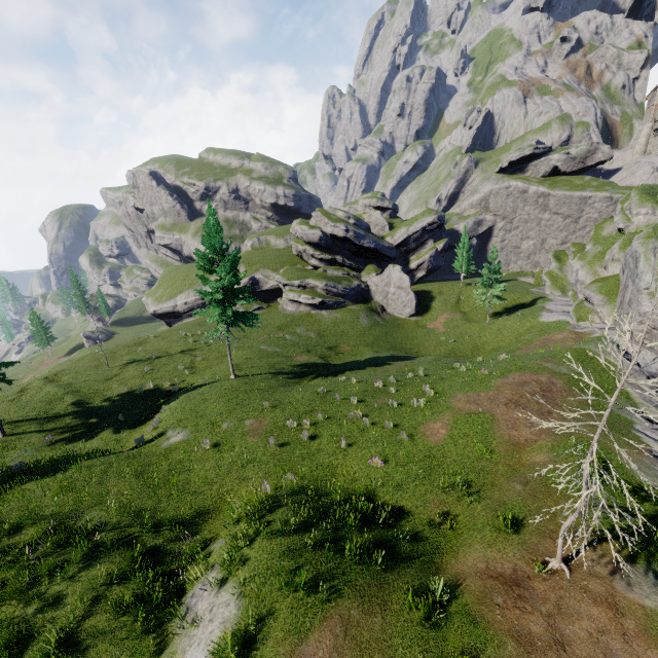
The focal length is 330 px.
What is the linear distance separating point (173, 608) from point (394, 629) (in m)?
7.77

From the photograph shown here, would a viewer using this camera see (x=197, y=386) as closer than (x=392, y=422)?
No

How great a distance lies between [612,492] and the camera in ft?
42.7

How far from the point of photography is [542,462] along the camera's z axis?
50.4 feet

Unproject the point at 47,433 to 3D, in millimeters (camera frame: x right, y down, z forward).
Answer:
(-22355, 8296, 26156)

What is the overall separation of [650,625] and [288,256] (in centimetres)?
5991

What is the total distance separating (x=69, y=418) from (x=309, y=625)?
2875cm

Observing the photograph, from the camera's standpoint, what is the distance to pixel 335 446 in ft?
61.5

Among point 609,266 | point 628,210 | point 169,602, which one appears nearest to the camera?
point 169,602

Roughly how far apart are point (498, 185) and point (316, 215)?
37.9m

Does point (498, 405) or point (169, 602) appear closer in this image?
point (169, 602)

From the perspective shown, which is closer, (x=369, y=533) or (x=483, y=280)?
(x=369, y=533)

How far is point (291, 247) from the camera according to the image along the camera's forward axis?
2598 inches

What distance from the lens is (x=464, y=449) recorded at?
17.3 metres

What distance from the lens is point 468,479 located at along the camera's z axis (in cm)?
1563

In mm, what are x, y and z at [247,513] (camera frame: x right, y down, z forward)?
(-3668, 8283, 14766)

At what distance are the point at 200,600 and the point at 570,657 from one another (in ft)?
35.1

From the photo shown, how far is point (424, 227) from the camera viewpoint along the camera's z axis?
2384 inches

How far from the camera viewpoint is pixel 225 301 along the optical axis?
29.0 meters

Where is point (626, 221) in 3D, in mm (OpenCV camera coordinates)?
(38902, -14042, 43000)

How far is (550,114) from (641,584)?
96769mm

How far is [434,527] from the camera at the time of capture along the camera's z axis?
44.4 feet

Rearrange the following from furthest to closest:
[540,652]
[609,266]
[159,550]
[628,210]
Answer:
1. [628,210]
2. [609,266]
3. [159,550]
4. [540,652]
